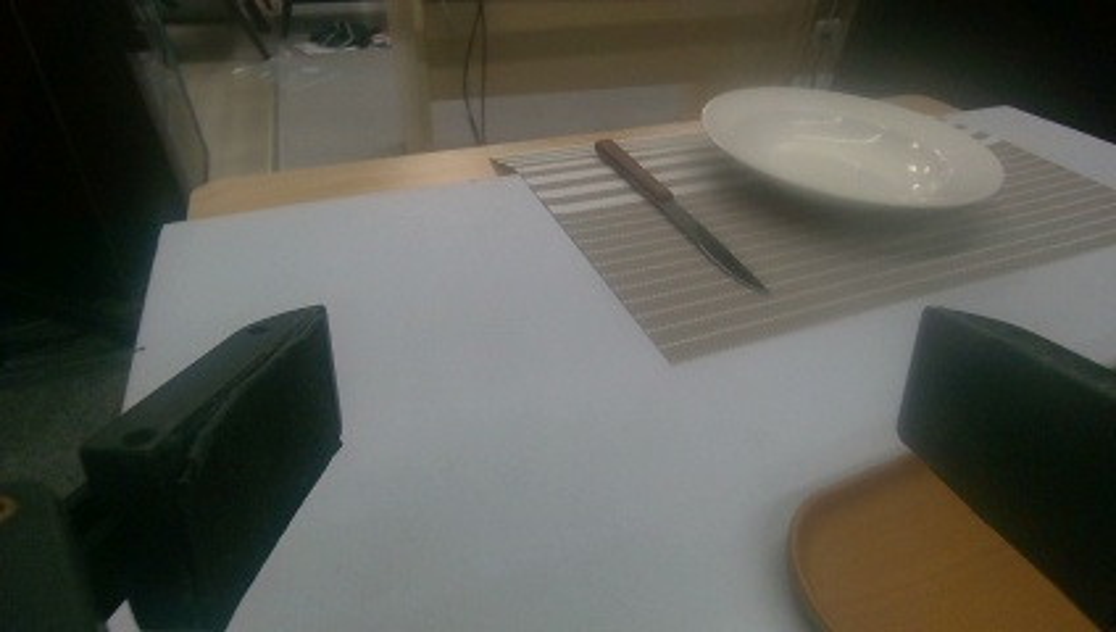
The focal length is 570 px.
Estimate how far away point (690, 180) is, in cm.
43.7
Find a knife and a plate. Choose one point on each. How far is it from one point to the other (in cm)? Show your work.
Knife: pixel (654, 190), depth ≈ 40.7 cm
Plate: pixel (846, 148), depth ≈ 47.8 cm
Gap across the image ≈ 18.1 cm
Depth gap = 47.8 − 40.7 = 7.1 cm
Distance = √(gap across the image² + depth gap²) = √(18.1² + 7.1²) = 19.4 cm
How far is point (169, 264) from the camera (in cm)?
32.8
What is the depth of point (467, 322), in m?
0.299
